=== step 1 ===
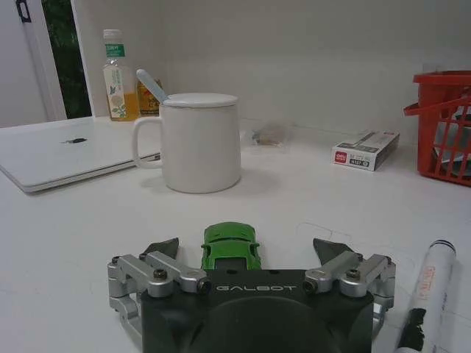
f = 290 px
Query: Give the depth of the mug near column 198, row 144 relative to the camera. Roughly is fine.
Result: 11 inches
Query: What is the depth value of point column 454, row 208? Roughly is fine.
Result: 11 inches
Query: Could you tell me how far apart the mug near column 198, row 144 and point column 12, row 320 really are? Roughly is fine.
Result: 8 inches
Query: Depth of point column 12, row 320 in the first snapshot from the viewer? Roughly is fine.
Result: 6 inches
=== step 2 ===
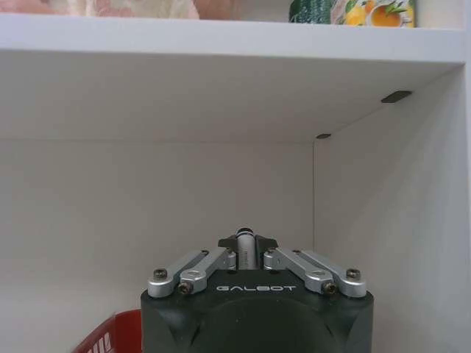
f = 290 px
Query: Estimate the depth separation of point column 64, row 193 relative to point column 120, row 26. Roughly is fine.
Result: 9 inches
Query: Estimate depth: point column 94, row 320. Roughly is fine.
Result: 14 inches
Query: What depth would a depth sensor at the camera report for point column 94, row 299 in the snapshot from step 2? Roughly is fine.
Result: 14 inches
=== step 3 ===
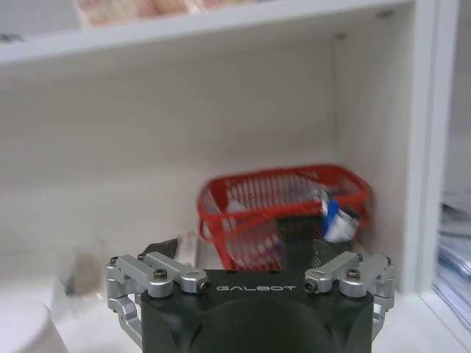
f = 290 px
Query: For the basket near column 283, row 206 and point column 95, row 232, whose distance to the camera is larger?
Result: point column 95, row 232
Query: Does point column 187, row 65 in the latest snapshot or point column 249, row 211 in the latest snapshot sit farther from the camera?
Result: point column 187, row 65 in the latest snapshot
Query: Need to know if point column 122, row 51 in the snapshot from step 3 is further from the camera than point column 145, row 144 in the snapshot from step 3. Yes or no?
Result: no
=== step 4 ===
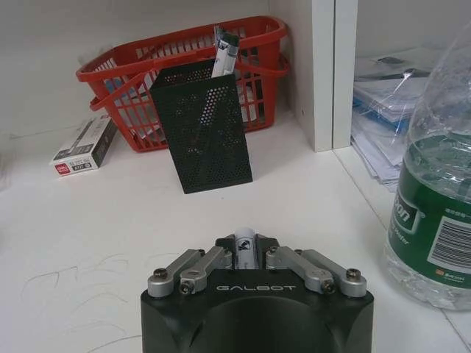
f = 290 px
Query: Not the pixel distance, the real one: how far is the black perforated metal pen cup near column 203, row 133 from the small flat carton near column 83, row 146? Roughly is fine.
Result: 9 inches
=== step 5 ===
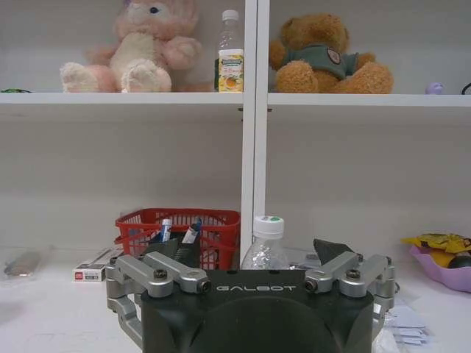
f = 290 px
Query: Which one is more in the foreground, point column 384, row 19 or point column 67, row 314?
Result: point column 67, row 314
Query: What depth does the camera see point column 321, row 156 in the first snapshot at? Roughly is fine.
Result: 17 inches
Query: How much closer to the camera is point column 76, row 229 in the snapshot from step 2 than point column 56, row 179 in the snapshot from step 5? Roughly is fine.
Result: 15 inches
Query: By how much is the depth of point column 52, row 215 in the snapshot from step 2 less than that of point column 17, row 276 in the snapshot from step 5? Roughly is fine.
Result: 8 inches
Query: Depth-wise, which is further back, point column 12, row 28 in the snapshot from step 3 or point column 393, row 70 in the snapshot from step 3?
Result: point column 12, row 28 in the snapshot from step 3
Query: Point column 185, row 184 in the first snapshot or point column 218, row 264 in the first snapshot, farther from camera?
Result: point column 185, row 184 in the first snapshot
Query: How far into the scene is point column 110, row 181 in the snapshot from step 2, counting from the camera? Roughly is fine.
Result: 14 inches
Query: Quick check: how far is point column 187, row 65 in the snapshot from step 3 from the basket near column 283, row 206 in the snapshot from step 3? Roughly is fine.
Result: 12 inches
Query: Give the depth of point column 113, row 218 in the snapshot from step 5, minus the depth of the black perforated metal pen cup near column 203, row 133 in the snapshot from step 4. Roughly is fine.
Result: 19 inches
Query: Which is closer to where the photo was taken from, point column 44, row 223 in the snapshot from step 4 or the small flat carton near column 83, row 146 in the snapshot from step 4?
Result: point column 44, row 223 in the snapshot from step 4
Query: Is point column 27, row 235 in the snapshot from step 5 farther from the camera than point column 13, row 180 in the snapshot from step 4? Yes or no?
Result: yes
